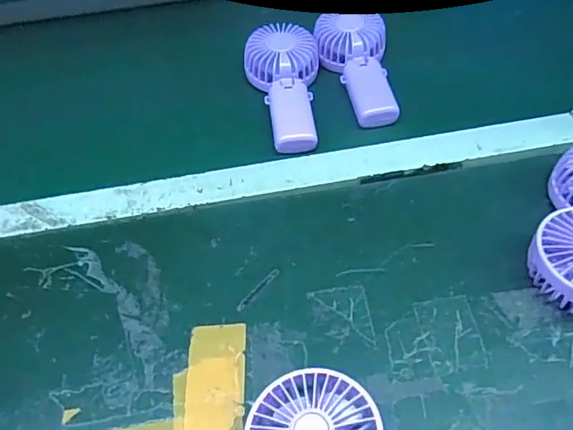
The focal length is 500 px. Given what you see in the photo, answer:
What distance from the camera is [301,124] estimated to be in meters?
0.536

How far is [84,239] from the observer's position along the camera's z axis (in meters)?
0.479

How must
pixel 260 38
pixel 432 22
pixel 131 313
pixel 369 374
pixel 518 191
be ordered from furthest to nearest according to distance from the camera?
1. pixel 432 22
2. pixel 260 38
3. pixel 518 191
4. pixel 131 313
5. pixel 369 374

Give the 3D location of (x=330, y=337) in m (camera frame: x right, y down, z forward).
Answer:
(0.035, 0.098, 0.404)

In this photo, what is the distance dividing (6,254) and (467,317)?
417mm

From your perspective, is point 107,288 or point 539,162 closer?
point 107,288

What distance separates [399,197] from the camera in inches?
19.55

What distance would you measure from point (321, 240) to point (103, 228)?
210 mm

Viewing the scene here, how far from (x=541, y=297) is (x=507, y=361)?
0.068 meters

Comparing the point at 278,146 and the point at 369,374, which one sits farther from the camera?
the point at 278,146

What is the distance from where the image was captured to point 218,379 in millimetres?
387

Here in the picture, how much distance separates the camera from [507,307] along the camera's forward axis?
412 mm

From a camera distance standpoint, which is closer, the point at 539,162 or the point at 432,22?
the point at 539,162

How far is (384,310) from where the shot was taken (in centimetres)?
41.7

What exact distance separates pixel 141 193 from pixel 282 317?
0.199 m

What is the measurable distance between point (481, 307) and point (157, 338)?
26.7 centimetres

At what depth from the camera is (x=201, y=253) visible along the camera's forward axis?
46.3 centimetres

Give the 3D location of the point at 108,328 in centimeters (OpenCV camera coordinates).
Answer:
(-14.8, 9.4, 41.9)

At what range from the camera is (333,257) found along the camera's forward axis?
453 mm

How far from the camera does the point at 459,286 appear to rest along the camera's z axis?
16.80 inches

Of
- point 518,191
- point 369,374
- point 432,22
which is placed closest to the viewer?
point 369,374

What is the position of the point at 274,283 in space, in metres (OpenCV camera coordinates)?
(-0.011, 0.060, 0.442)

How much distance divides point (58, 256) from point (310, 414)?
0.289m
